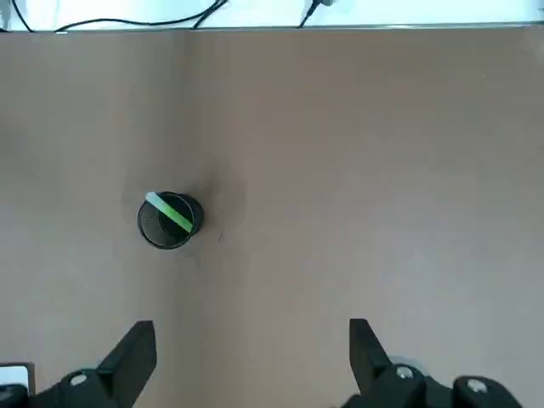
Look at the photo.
So how far away from us is the holder @ (161, 232) in this picture?
A) 0.39 metres
B) 0.58 metres
B)
Distance, point (484, 155) to the pen @ (170, 212)?
A) 0.57 metres
B) 0.94 metres
C) 2.53 metres
D) 1.54 metres
A)
What's the depth of the pen @ (170, 212) in this frame?
A) 0.53 metres
B) 0.36 metres
C) 0.78 metres
D) 0.24 metres
A)
What's the as-the-crow-flies distance from point (327, 66) to the holder @ (161, 232)?
A) 0.05 metres
B) 0.21 metres
C) 0.10 metres
D) 0.42 metres
D)
Any idea how far point (530, 148) is from point (204, 208)?
A) 0.29 metres
B) 0.61 metres
C) 0.13 metres
B)
What's the camera depth reading for point (410, 155)?
A) 0.61 metres
B) 0.30 metres
A)
